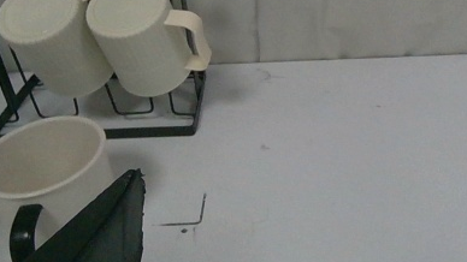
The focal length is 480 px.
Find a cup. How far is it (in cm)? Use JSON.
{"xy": [137, 29], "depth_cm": 42.1}
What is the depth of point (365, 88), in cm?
59.3
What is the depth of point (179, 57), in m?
0.472
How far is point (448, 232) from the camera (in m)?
0.400
